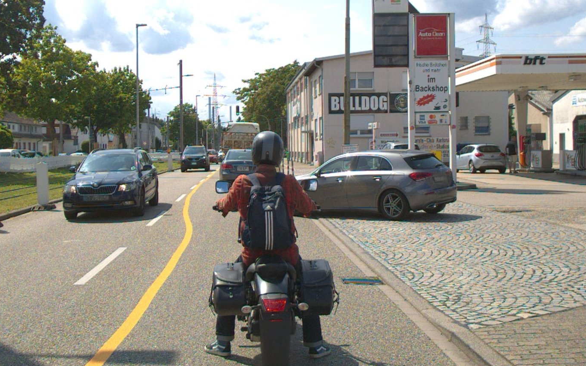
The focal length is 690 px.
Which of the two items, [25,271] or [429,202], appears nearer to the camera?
[25,271]

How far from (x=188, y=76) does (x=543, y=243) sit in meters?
61.4

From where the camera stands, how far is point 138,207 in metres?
16.0

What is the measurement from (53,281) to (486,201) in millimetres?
13219

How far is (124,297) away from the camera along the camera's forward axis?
287 inches

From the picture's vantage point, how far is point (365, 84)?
49957 millimetres

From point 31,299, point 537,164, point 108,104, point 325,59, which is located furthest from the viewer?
point 108,104

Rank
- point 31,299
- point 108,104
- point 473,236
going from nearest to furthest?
point 31,299 → point 473,236 → point 108,104

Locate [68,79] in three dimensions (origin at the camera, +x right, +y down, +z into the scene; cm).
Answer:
(-1842, -808, 5580)

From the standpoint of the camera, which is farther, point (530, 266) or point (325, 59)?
point (325, 59)

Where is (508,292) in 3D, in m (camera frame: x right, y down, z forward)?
(2.24, 1.08, 7.38)

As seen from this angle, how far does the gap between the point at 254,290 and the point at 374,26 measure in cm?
2215

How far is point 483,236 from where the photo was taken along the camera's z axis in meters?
11.4

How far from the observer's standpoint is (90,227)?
13671 millimetres

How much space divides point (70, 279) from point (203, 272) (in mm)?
1640

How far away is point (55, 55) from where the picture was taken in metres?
58.1

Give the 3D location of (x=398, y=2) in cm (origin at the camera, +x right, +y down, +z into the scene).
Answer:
(386, -633, 2541)

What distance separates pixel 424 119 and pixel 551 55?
23.7 feet

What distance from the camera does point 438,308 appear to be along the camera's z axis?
22.6 ft

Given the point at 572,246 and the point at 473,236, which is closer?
the point at 572,246

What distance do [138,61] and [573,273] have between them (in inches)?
1417

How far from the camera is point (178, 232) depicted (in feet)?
41.7

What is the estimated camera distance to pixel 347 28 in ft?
120
